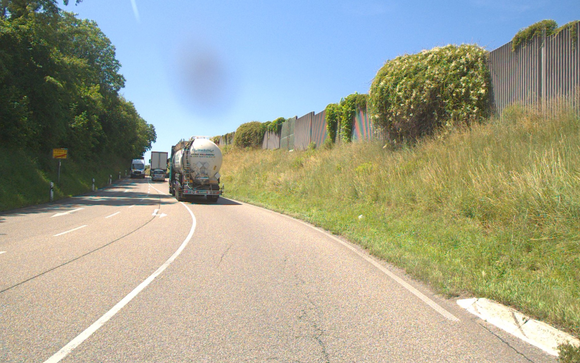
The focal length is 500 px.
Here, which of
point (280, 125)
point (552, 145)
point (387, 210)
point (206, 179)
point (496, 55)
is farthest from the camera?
point (280, 125)

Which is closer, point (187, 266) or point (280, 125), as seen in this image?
point (187, 266)

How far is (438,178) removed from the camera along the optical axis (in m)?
14.8

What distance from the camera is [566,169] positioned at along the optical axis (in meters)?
10.5

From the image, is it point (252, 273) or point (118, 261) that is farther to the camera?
point (118, 261)

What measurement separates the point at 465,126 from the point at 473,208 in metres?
8.68

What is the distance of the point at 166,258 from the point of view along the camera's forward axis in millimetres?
9483

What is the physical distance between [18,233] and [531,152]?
13.3 m

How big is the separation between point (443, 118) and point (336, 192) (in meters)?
5.98

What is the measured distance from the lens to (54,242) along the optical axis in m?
11.7

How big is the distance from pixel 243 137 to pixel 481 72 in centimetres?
4748

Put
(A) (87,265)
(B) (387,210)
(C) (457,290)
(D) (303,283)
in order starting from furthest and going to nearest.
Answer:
(B) (387,210) > (A) (87,265) > (D) (303,283) > (C) (457,290)

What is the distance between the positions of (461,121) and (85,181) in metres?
35.3

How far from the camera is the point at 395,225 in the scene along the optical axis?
548 inches

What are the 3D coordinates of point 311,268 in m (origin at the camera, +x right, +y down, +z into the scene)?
(0.37, 1.41, 8.54)

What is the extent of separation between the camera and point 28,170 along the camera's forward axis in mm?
29772

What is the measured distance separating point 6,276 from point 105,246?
11.5 feet

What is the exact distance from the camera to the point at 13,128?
30.7 metres

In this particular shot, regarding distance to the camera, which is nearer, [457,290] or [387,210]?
[457,290]

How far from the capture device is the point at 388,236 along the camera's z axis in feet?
40.2

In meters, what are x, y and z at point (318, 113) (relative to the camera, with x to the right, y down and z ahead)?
(2.55, -5.76, 44.65)

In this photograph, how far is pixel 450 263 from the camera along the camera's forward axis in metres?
8.29

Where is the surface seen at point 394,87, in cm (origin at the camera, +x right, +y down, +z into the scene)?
(478, -411, 2288)
